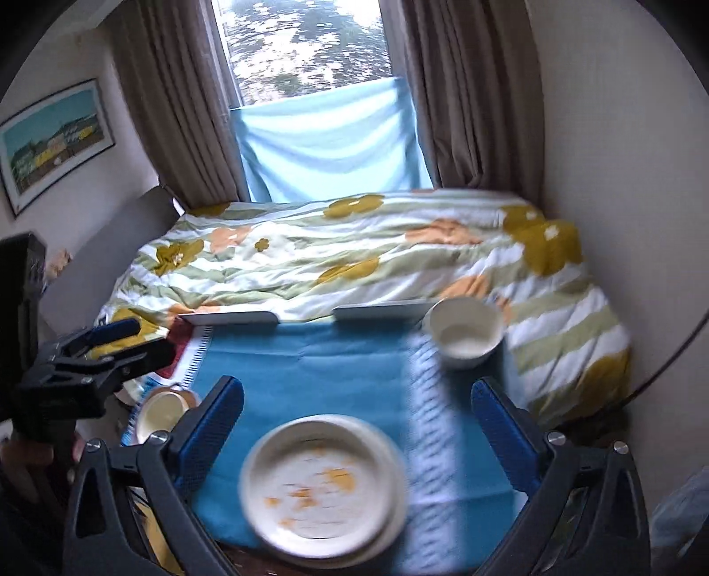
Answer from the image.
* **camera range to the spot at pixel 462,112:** 94.6 cm.
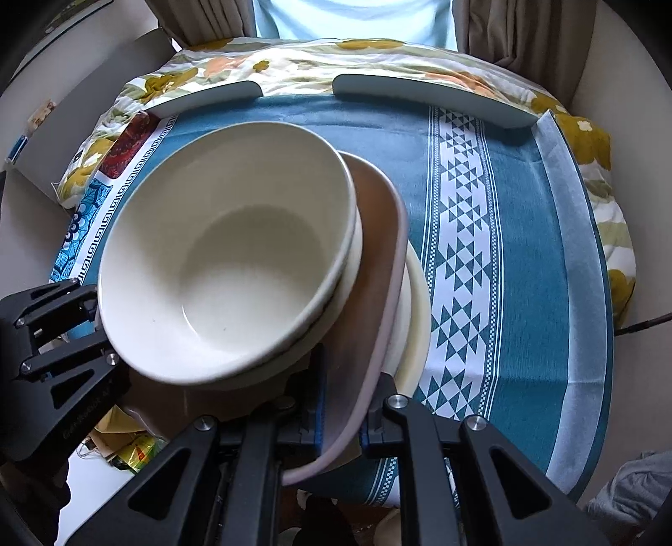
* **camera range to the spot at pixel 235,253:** 12.2 cm.
